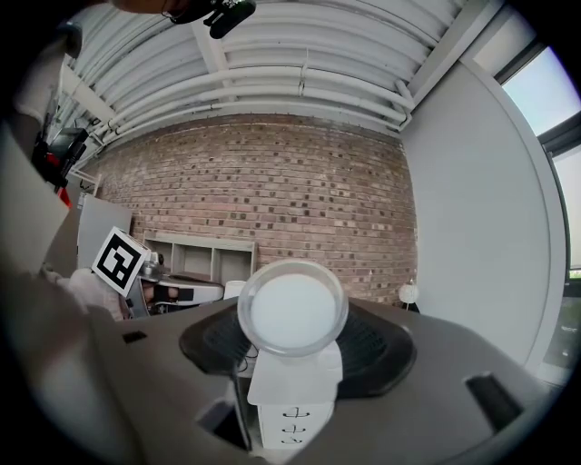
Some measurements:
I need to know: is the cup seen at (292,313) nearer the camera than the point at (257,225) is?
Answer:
yes
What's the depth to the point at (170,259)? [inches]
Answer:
Looks like 33.5in.
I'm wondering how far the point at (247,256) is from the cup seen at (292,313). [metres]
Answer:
Estimated: 0.904m.
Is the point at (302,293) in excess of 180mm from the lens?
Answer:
no
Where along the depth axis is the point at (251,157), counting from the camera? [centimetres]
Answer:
Close to 100.9cm.
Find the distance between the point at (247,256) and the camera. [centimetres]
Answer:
About 90.8cm from the camera.
